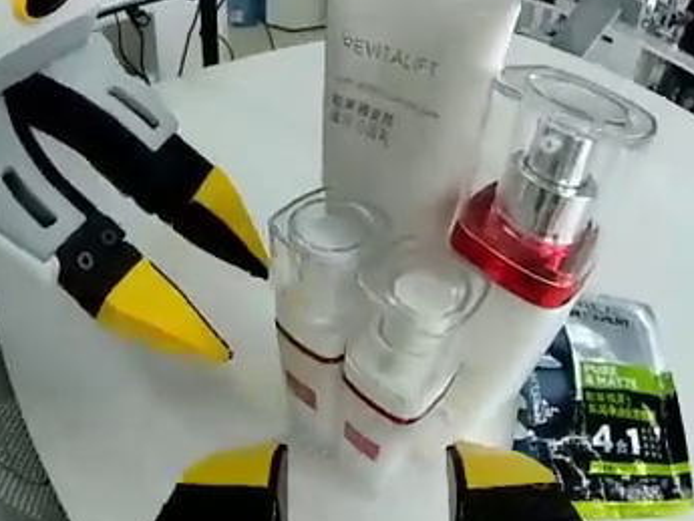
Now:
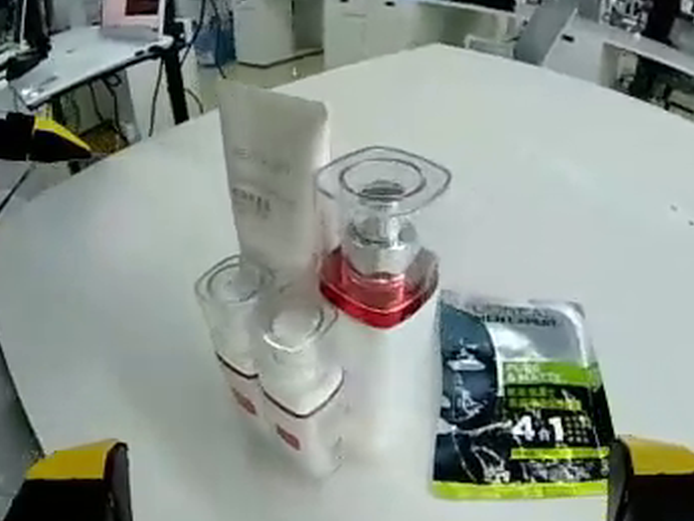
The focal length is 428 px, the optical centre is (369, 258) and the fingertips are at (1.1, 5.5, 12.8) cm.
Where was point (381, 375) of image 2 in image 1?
[503, 367]
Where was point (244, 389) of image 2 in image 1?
[307, 374]
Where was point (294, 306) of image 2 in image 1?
[423, 267]
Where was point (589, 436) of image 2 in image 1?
[663, 452]
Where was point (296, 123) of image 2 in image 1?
[463, 6]
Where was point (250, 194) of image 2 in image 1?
[362, 104]
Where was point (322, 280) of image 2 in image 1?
[464, 234]
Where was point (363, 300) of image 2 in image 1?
[528, 266]
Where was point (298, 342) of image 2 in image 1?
[435, 319]
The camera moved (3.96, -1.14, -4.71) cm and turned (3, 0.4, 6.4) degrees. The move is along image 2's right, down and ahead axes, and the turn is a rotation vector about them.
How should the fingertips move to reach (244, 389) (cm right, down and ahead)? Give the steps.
Same point in image 1: (307, 374)
Lens distortion: too large to triangulate
Depth ≈ 18.0 cm
Right of the camera ≈ -5.6 cm
Down from the camera ≈ 5.9 cm
Offset = (right, down, depth) - fingertips = (-5.6, 5.9, 18.0) - (1.1, 5.5, 12.8) = (-6.7, 0.4, 5.2) cm
Is that point where the fingertips would close? no
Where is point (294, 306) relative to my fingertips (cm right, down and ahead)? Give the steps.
Same point in image 1: (423, 267)
Lens distortion: small
With the camera's turn undone = (423, 267) rotated by (-3, -0.4, -6.4) degrees = (422, 283)
Shift in x = 422 - 294 = 128 px
Pixels from centre = 422 - 369 = 53 px
Depth = (focal length × move right - pixels from centre × move ahead) / shift = (428 × 3.96 - 53 × (-4.71)) / 128 = (1694.88 - (-249.63)) / 128 = 1944.51 / 128 = 15.2 cm
Right of the camera = (x - centre x) × depth / focal length = (294 - 369) × 15.2 / 428 = -2.7 cm
Down from the camera = (y - centre y) × depth / focal length = (306 - 258) × 15.2 / 428 = 1.7 cm
Offset = (right, down, depth) - fingertips = (-2.7, 1.7, 15.2) - (1.1, 5.5, 12.8) = (-3.8, -3.8, 2.4) cm
Is that point where the fingertips would close? no
